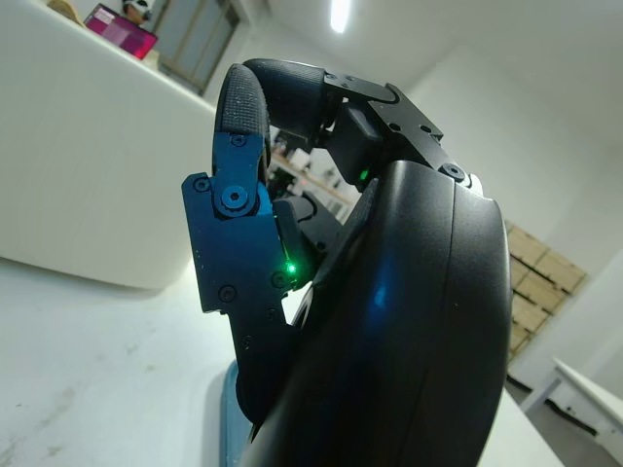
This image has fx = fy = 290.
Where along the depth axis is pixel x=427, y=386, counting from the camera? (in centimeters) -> 5.4cm
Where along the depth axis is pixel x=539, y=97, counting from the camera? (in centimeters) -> 296.5cm
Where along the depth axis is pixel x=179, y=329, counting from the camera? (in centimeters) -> 23.7cm
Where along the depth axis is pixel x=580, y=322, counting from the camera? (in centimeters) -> 265.7cm
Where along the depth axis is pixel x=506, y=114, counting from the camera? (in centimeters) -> 302.3cm
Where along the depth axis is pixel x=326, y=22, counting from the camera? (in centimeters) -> 319.9cm
